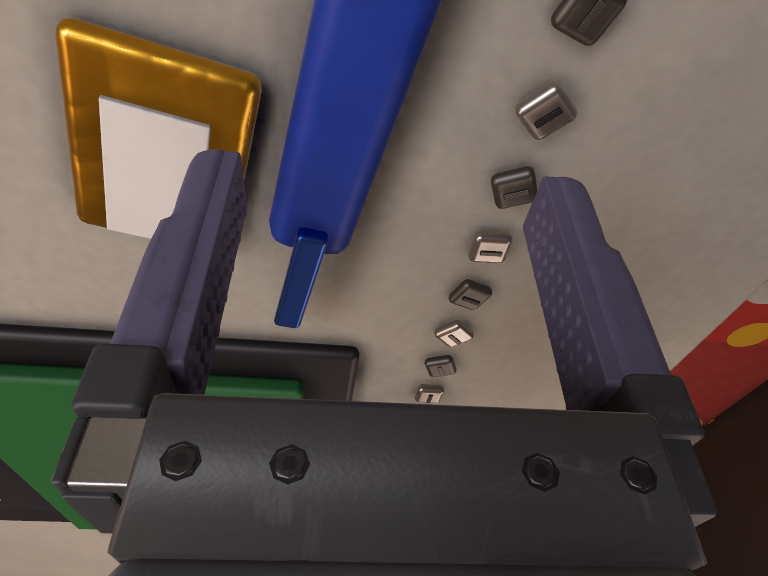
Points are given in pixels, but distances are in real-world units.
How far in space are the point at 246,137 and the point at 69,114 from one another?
47 mm

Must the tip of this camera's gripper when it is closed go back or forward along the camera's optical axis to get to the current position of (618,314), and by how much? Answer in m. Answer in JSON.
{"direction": "back", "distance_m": 0.030}

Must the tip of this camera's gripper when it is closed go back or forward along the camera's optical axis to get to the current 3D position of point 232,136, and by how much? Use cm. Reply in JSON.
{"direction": "forward", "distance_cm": 2.2}

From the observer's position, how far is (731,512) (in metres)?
1.897

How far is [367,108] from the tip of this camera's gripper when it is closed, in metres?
0.024

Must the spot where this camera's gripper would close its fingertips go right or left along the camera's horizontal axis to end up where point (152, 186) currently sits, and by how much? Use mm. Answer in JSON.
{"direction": "left", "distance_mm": 71}

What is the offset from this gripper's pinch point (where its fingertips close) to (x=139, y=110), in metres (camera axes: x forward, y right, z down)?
(0.012, -0.066, -0.023)

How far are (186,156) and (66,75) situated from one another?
0.034 metres

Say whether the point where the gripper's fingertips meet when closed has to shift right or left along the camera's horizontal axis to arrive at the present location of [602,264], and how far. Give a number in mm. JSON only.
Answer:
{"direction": "right", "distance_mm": 42}

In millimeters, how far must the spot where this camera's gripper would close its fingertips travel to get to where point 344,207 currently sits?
36

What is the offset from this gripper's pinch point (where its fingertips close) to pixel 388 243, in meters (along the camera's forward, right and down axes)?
(0.067, 0.000, 0.007)

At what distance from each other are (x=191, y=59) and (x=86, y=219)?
2.80 inches

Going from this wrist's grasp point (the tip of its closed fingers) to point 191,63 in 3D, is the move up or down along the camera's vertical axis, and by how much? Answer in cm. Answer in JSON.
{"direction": "up", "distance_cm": 3.3}

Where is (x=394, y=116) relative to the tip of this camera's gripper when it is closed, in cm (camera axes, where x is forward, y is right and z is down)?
(1.2, 0.1, -2.2)

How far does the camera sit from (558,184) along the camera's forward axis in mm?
123

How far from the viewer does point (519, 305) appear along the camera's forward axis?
0.226 meters

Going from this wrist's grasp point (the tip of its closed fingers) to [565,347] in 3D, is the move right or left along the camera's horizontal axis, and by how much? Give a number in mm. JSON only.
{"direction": "right", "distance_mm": 35}

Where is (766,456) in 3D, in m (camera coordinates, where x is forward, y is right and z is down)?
(1.769, 1.266, 0.558)

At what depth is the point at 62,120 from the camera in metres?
0.154

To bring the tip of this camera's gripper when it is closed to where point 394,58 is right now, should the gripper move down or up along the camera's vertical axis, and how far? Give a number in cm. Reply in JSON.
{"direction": "up", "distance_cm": 3.1}
